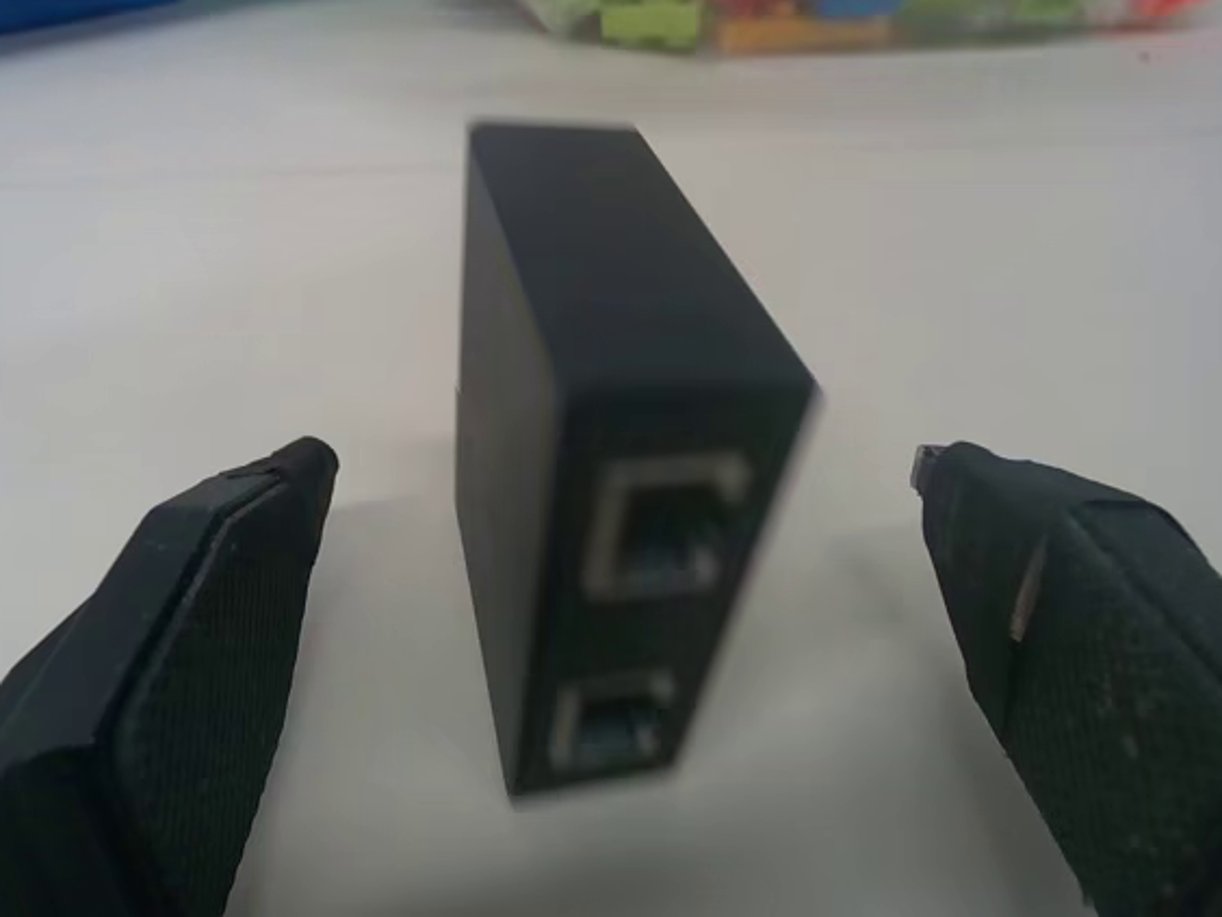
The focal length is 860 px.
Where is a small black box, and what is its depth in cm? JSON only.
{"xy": [635, 397], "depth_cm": 6.1}
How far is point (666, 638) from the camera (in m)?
0.077
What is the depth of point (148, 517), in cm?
7.4
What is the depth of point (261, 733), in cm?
7.8
